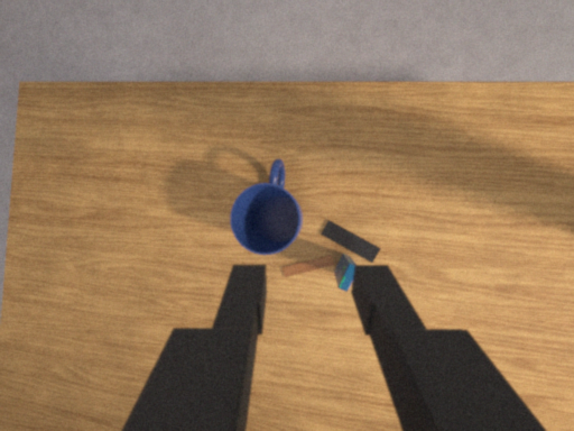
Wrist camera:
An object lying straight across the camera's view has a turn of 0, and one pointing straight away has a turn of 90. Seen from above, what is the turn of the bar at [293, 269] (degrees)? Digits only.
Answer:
15
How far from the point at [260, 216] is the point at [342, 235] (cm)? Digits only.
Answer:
12.0
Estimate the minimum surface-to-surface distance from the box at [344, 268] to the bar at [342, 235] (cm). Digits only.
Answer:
0.7
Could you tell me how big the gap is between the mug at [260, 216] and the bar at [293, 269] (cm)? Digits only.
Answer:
3.4
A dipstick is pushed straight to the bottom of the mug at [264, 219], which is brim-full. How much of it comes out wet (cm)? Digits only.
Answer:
8.7
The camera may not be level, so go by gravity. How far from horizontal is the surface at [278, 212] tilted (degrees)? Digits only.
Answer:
0
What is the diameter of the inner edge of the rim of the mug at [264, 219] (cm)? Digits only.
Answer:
7.5
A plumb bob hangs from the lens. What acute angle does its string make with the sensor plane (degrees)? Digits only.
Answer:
82
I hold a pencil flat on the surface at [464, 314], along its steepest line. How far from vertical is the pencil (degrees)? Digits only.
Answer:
90
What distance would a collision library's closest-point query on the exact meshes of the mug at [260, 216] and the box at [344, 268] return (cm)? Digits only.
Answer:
6.4
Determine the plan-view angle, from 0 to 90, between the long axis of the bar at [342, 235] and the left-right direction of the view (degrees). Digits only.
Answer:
29
